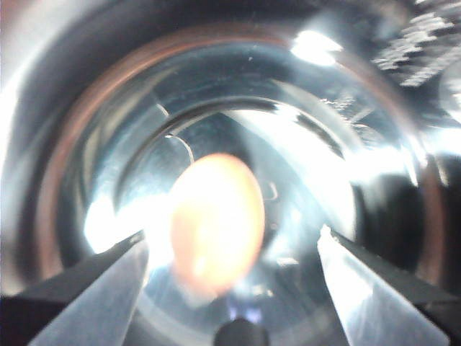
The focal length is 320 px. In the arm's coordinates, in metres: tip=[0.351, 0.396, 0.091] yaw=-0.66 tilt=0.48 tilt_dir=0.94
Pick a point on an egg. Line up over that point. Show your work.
Egg: pixel (217, 224)
Where the gripper would land: (235, 234)
Offset right in the image ≈ -0.006 m
Offset up in the image ≈ 0.005 m
Image right, in the arm's axes = (cos(yaw), sin(yaw)) = (cos(-0.66), sin(-0.66)) = (0.790, -0.613)
Image up, in the arm's axes = (-sin(yaw), cos(yaw)) = (0.613, 0.790)
Move = offset right × image right + offset up × image up = -0.006 × (0.790, -0.613) + 0.005 × (0.613, 0.790) = (-0.002, 0.008) m
Target = tip + move = (0.351, 0.396) + (-0.002, 0.008) = (0.349, 0.404) m
Distance to move = √((-0.002)² + 0.008²) = 0.008 m
Lined up to begin with (within 0.02 m)? 0.008 < 0.02, so yes
